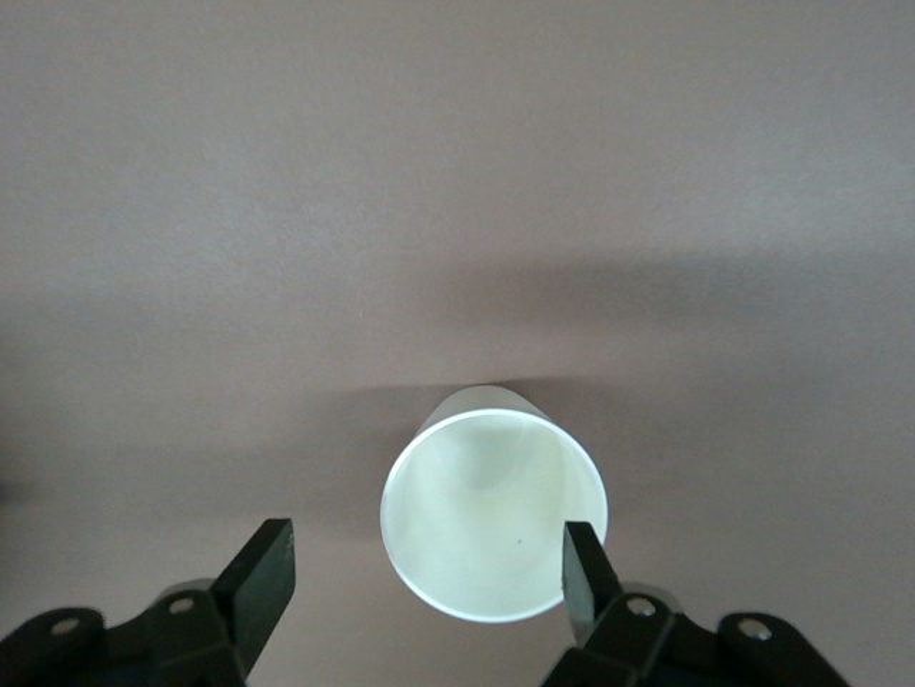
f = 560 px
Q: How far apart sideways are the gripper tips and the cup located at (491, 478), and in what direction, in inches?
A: 1.0 in right
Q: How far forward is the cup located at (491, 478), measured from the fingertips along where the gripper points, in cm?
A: 10.6 cm
